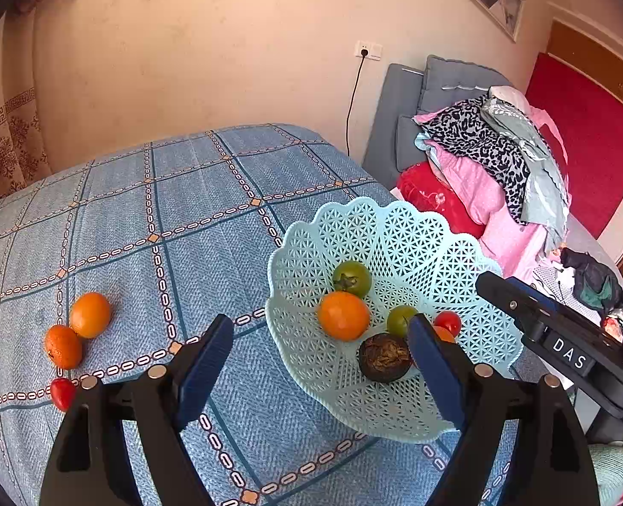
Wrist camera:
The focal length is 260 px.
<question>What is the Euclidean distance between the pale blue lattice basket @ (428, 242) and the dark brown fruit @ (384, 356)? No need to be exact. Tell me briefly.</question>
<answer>approx 0.13 m</answer>
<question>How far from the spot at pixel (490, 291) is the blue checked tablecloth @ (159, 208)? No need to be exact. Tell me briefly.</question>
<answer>It comes to 0.34 m.</answer>
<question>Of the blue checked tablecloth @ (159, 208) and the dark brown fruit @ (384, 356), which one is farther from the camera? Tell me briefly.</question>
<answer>the blue checked tablecloth</answer>
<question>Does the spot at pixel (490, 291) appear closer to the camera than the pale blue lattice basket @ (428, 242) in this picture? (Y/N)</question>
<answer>Y</answer>
